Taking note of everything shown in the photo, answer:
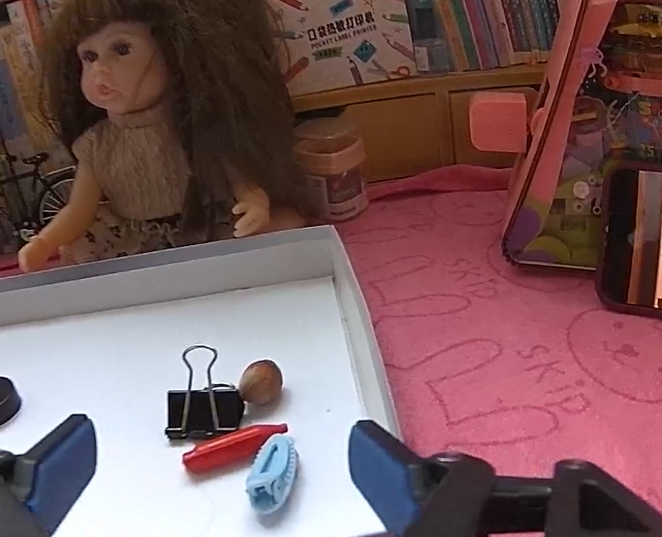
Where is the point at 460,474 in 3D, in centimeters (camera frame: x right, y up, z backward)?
(2.3, -3.4, -9.1)

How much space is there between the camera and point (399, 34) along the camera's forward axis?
468mm

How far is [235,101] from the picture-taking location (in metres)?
0.37

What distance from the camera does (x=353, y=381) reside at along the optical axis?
10.75 inches

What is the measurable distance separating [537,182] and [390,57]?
0.21m

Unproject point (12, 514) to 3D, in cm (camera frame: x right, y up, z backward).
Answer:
(-4.3, -3.4, -6.5)

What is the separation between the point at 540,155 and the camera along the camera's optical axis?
31.5 centimetres

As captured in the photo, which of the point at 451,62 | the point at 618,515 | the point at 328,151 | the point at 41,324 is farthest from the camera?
the point at 451,62

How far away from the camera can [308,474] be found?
22.3 centimetres

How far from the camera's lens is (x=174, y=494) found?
0.712 feet

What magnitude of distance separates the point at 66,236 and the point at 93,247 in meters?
0.03

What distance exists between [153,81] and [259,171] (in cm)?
9.6

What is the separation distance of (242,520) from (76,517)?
7.1 cm

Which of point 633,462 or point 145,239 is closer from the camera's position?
point 633,462

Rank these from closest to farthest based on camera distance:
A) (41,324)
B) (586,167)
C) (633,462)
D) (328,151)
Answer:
(633,462)
(586,167)
(41,324)
(328,151)

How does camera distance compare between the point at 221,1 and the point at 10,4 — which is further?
the point at 10,4

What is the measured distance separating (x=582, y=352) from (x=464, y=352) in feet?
0.21

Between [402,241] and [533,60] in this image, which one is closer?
[402,241]

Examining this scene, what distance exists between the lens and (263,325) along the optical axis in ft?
1.07

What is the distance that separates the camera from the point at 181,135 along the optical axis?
1.259 feet

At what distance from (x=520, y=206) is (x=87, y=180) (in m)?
0.31

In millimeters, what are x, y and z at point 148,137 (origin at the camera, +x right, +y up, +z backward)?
(-126, 94, -385)

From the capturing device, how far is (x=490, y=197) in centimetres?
46.5
